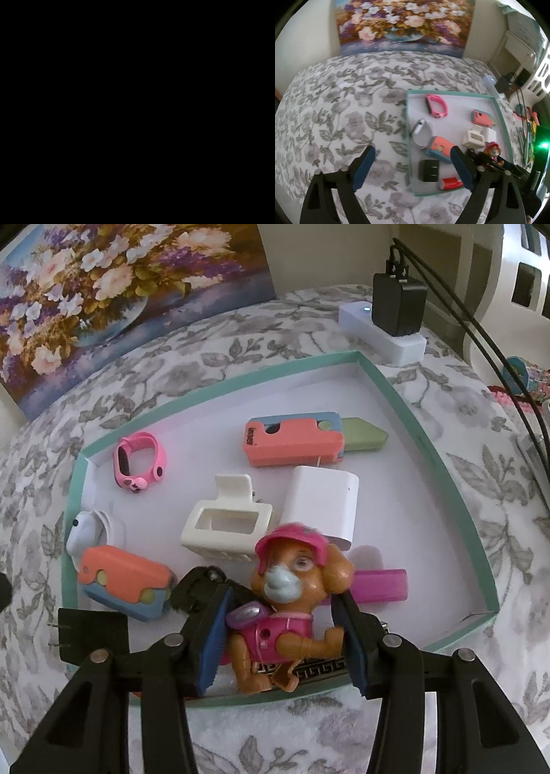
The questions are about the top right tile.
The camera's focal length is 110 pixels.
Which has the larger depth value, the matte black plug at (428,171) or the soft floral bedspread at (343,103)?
The soft floral bedspread, it's more distant.
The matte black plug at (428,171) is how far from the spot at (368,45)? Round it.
Looks like 51 centimetres.
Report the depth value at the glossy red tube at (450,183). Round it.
Close to 17 centimetres.
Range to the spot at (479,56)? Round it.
Estimated at 46 centimetres.
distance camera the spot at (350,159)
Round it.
Maybe 20 centimetres.
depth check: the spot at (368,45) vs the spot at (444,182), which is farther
The spot at (368,45), by depth.
